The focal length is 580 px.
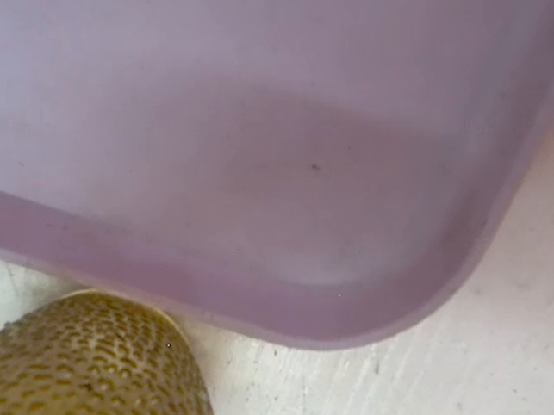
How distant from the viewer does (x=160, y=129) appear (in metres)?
0.126

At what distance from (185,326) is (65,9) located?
0.073 meters

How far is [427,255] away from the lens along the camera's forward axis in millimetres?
134

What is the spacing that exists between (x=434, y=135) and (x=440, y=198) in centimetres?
1.3

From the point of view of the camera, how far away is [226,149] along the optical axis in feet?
0.419

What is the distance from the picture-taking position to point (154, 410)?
0.098 m

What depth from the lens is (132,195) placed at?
13.1 cm

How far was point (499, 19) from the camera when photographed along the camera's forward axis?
0.397ft

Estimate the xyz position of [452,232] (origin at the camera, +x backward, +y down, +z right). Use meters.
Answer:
(-0.132, 0.006, 0.038)

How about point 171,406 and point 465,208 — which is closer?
point 171,406

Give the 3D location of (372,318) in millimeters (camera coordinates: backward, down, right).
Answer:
(-131, 24, 21)

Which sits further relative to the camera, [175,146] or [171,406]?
[175,146]

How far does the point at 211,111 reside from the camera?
0.411 ft

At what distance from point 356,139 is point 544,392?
0.265ft

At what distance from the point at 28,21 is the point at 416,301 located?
98mm

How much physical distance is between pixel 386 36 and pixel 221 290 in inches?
2.38

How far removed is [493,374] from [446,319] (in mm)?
20

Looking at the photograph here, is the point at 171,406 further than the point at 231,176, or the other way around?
the point at 231,176

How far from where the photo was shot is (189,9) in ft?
0.390

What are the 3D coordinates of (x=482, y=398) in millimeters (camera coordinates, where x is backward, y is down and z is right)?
(-151, 47, 53)

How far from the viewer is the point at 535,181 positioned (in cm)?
13.3
